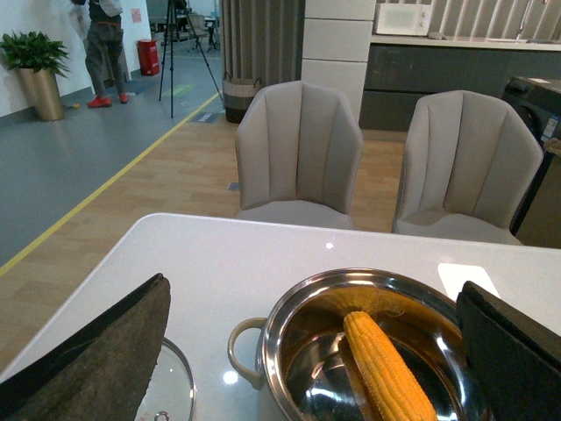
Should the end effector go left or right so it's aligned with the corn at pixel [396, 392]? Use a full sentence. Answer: With the gripper as reference, the corn at pixel [396, 392] sits to the right.
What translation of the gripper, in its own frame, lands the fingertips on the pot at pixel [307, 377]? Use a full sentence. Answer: The fingertips will meet the pot at pixel [307, 377] after a gripper-frame move of 1 inch to the right, 12 inches down and 7 inches forward.
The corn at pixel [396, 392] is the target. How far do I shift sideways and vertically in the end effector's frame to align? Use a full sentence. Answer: To center the corn at pixel [396, 392] on the tool axis, the gripper moves 4 inches to the right and 10 inches down.
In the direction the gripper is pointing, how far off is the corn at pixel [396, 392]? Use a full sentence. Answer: The along-axis distance from the fingertips to the corn at pixel [396, 392] works out to 5 inches.
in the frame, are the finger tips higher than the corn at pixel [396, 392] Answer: Yep.
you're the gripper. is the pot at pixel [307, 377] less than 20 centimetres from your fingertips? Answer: Nope
